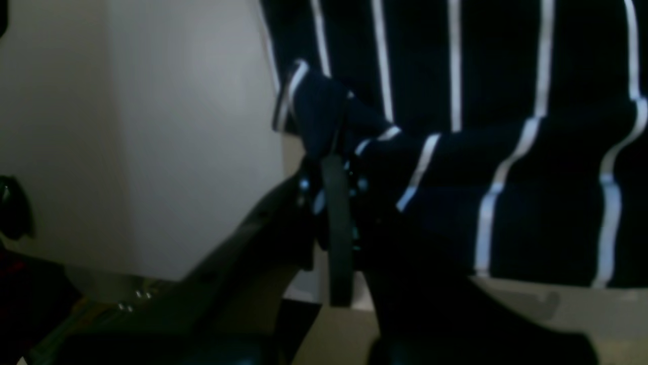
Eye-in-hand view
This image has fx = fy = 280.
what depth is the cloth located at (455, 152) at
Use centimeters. 11.3 cm.
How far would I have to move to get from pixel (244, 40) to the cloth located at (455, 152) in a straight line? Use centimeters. 11.2 cm.
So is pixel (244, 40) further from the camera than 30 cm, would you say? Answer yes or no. No.
